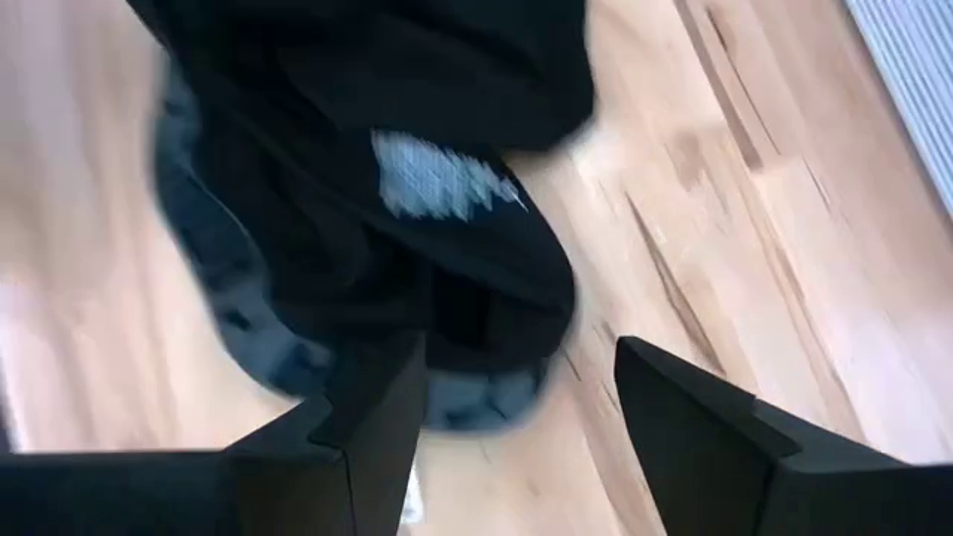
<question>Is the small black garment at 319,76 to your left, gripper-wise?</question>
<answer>yes</answer>
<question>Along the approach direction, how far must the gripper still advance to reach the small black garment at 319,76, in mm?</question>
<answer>133</answer>
